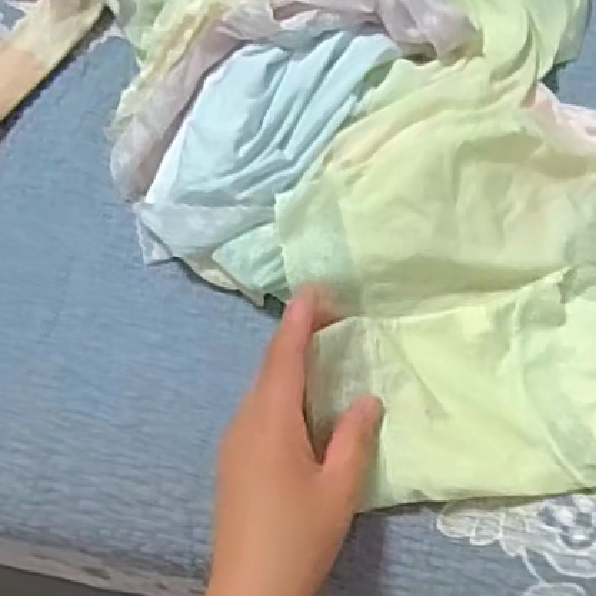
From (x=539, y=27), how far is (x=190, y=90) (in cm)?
21.4

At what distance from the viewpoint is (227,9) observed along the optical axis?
429 millimetres

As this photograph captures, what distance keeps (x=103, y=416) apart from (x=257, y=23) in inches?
8.49

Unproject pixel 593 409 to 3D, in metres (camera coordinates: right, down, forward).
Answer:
(0.145, 0.054, 0.394)

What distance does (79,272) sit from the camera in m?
0.459

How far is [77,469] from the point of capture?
0.427m

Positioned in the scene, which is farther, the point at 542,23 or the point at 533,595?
the point at 542,23

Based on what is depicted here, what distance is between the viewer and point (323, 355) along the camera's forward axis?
0.396m

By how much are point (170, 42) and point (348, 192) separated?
0.428 feet

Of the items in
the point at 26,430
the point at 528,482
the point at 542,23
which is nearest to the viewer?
the point at 528,482

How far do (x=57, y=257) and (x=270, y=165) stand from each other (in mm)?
133

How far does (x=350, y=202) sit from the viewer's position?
413 millimetres

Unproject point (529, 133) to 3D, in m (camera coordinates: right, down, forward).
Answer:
(0.119, -0.084, 0.420)

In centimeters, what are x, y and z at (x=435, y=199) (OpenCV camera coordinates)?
(6.9, -4.9, 40.9)

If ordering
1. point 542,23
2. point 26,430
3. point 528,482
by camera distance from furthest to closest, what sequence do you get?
point 542,23
point 26,430
point 528,482

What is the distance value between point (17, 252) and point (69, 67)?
0.130 metres

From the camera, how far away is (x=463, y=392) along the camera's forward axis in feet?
1.335

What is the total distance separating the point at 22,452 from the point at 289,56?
0.247 metres

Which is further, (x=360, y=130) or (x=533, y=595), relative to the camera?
(x=360, y=130)

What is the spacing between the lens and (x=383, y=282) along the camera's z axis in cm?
41.0

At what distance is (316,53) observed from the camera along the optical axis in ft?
1.420

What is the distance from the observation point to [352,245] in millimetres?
410
